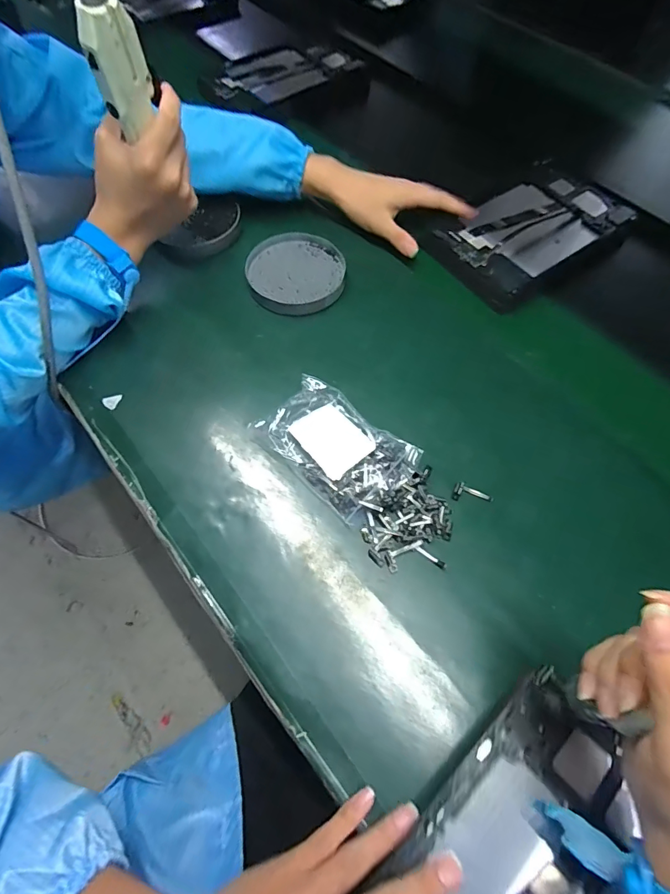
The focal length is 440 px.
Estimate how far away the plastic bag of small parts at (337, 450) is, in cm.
40.9
